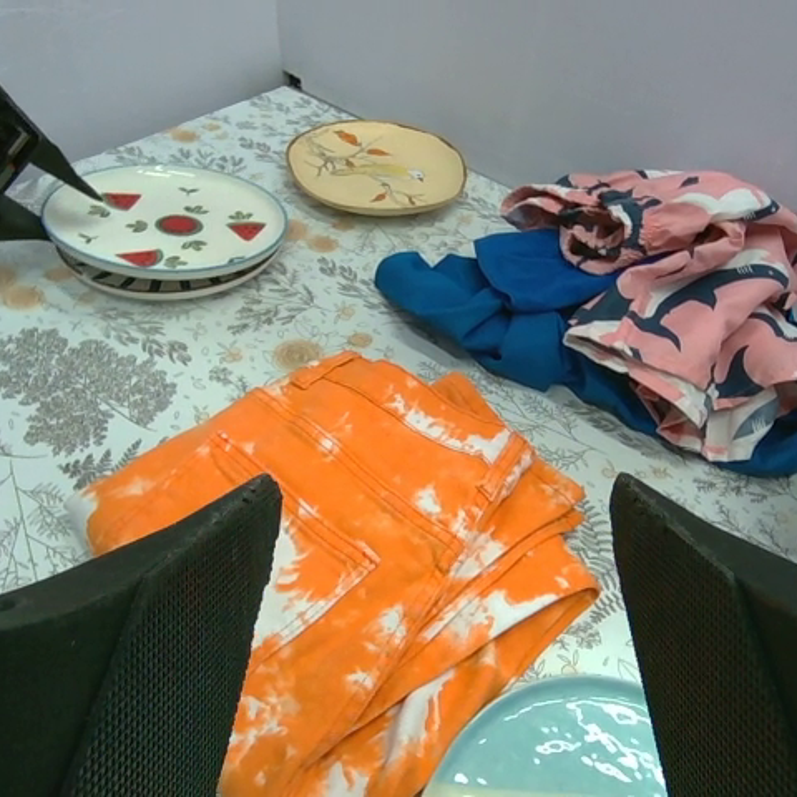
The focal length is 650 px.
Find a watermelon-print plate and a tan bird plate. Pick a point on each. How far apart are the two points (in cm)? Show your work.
Watermelon-print plate: pixel (170, 223), depth ≈ 60.3 cm
Tan bird plate: pixel (357, 166), depth ≈ 73.3 cm
Gap in the image plane ≈ 18.6 cm
Depth gap = 73.3 - 60.3 = 13.0 cm
Distance = √(gap in the image plane² + depth gap²) = √(18.6² + 13.0²) = 22.7 cm
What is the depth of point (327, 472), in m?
0.423
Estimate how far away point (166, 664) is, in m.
0.090
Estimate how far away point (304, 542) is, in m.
0.392
